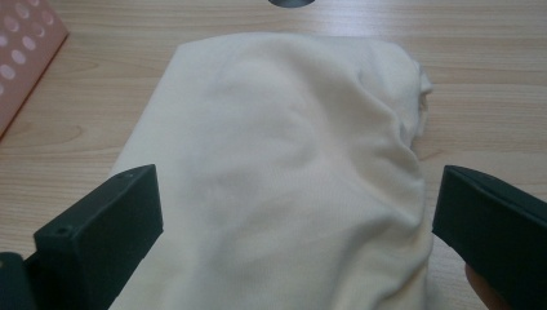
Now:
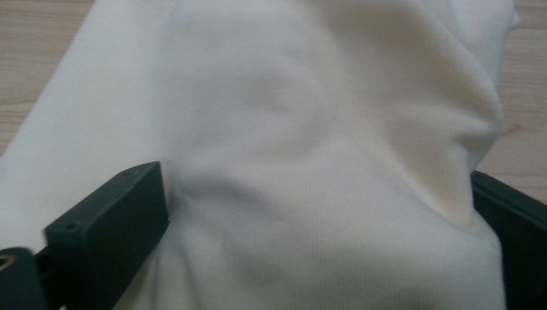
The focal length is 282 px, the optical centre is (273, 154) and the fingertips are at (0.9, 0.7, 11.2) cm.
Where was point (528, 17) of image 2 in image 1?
[449, 75]
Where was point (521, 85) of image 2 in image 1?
[443, 123]
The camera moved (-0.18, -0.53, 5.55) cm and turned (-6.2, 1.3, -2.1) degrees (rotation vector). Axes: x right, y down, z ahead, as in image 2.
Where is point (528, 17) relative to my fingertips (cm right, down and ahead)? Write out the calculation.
Match in image 1: (449, 75)
Lens distortion: small
Without the rotation = (449, 75) rotated by (6.2, -1.3, 2.1) degrees = (450, 49)
Shift in x = 450 - 528 = -78 px
Pixels from centre = 450 - 273 = 177 px
Depth = (focal length * move right - pixels from centre * move ahead) / shift = (282 * (-0.18) - 177 * 5.55) / (-78) = (-50.76 - 982.35) / (-78) = -1033.11 / (-78) = 13.2 cm
Right of the camera = (x - centre x) * depth / focal length = (528 - 273) * 13.2 / 282 = 11.9 cm
Down from the camera = (y - centre y) * depth / focal length = (17 - 154) * 13.2 / 282 = -6.4 cm
Offset = (right, down, depth) - fingertips = (11.9, -6.4, 13.2) - (0.9, 0.7, 11.2) = (11.0, -7.1, 2.0) cm
Is that point where the fingertips would close? no
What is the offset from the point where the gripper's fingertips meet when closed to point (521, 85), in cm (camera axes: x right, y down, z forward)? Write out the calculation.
Match in image 1: (443, 123)
Lens distortion: small
Without the rotation = (443, 123) rotated by (6.2, -1.3, 2.1) degrees = (439, 98)
Shift in x = 439 - 521 = -82 px
Pixels from centre = 439 - 273 = 166 px
Depth = (focal length * move right - pixels from centre * move ahead) / shift = (282 * (-0.18) - 166 * 5.55) / (-82) = (-50.76 - 921.3) / (-82) = -972.06 / (-82) = 11.9 cm
Right of the camera = (x - centre x) * depth / focal length = (521 - 273) * 11.9 / 282 = 10.5 cm
Down from the camera = (y - centre y) * depth / focal length = (85 - 154) * 11.9 / 282 = -2.9 cm
Offset = (right, down, depth) - fingertips = (10.5, -2.9, 11.9) - (0.9, 0.7, 11.2) = (9.6, -3.6, 0.7) cm
Is that point where the fingertips would close? no
